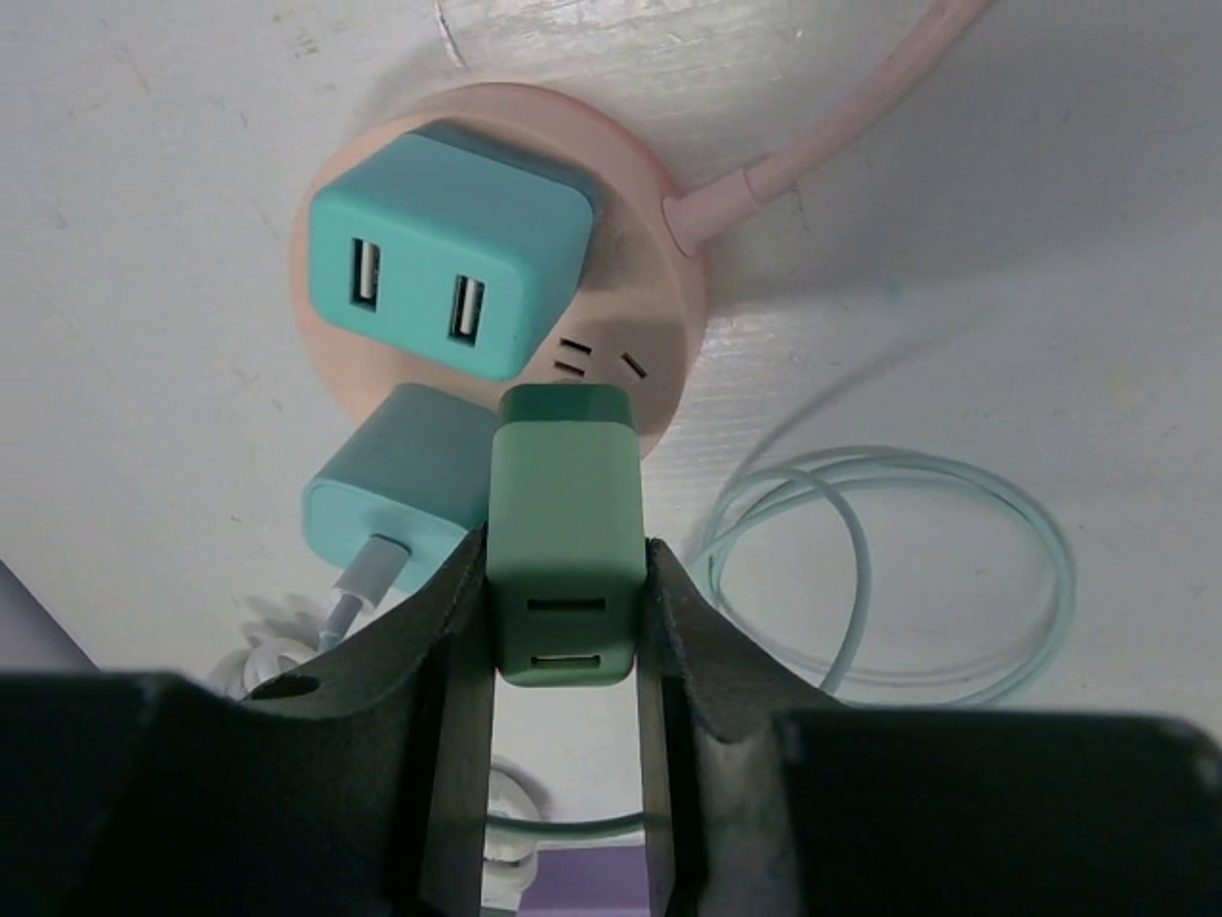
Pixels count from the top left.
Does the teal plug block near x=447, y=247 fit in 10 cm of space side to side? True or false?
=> true
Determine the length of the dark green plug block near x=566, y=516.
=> 5.5 cm
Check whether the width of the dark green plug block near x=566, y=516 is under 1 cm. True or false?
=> false
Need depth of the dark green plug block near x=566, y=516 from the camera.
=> 12.4 cm
